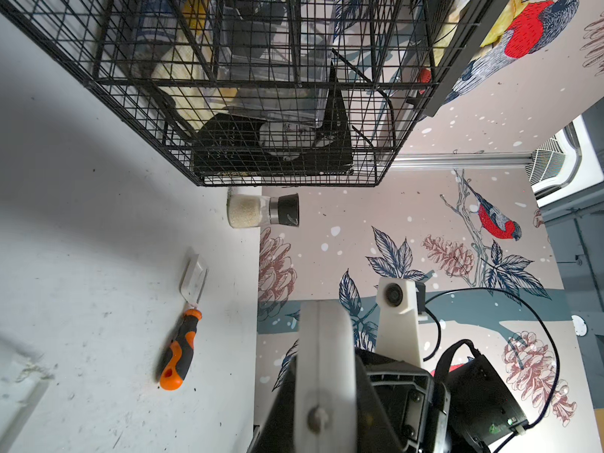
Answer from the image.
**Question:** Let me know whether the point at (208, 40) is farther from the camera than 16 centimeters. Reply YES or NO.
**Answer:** YES

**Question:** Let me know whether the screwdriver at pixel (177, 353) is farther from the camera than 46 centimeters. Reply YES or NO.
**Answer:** NO

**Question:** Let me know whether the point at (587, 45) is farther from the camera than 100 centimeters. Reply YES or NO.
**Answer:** NO

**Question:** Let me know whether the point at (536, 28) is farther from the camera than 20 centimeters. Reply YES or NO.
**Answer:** YES

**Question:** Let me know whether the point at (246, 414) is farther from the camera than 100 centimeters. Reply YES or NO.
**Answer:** NO

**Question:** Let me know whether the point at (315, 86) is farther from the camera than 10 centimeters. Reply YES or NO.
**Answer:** YES

